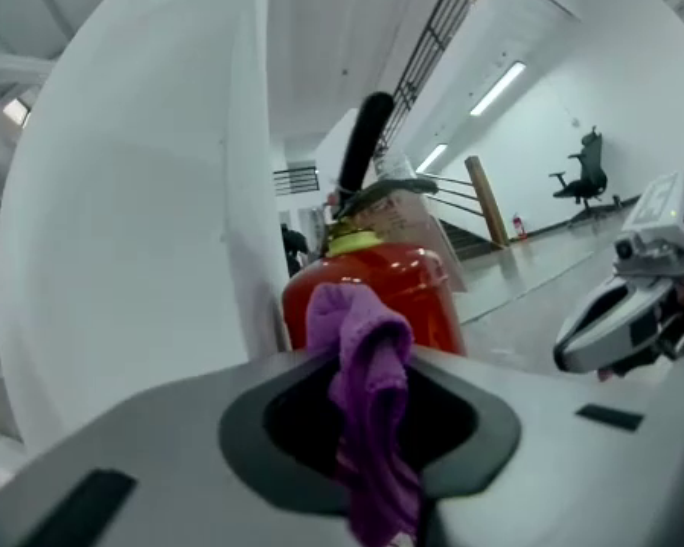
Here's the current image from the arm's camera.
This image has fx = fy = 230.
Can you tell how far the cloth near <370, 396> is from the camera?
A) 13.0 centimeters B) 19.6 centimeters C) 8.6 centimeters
C
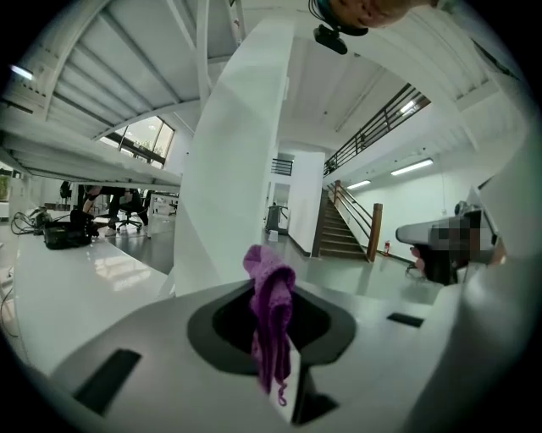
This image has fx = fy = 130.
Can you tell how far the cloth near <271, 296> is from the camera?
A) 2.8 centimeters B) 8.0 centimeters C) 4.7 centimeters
B
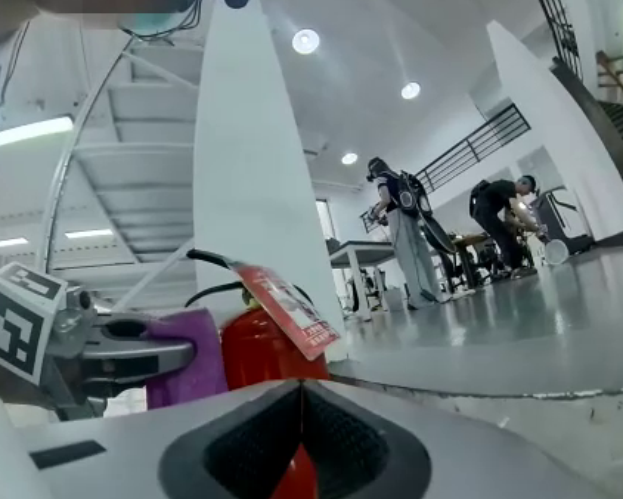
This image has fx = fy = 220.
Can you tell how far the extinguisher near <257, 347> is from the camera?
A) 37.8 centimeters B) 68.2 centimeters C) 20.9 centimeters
C
